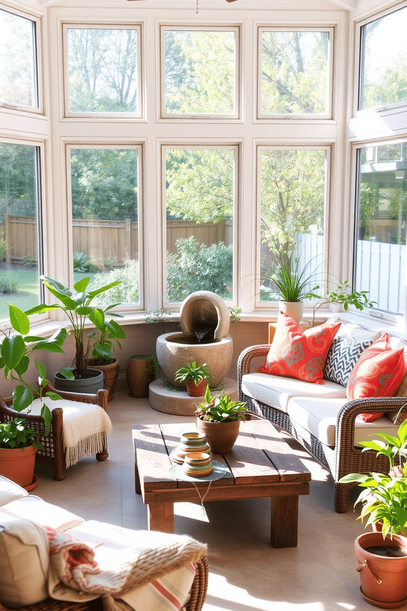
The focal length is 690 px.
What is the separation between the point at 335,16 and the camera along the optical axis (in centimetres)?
607

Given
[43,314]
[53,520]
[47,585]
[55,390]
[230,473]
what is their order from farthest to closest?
[43,314]
[55,390]
[230,473]
[53,520]
[47,585]

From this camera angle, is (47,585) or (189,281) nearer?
(47,585)

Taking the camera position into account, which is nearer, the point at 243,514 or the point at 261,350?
the point at 243,514

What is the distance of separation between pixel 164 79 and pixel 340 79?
1.56m

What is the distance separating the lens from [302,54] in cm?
619

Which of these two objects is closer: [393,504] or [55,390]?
[393,504]

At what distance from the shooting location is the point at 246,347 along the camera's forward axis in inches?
250

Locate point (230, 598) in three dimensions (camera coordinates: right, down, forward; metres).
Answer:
(0.12, 1.28, 2.98)

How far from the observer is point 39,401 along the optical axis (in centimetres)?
464

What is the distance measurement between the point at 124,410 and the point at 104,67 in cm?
300

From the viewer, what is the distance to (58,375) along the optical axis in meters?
5.45

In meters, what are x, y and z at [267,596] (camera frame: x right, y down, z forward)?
(0.28, 1.27, 2.99)

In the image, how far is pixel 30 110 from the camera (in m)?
5.71

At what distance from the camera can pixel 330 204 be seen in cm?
633

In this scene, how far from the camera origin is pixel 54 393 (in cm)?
470

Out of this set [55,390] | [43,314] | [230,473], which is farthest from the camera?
[43,314]

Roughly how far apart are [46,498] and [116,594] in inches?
87.2

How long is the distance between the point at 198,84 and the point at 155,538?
479cm

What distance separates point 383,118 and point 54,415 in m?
3.47

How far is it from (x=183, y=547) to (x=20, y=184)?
415 cm

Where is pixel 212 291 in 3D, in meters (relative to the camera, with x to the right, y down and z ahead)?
(0.09, -0.13, 6.41)

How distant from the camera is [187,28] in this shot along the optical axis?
20.0 feet
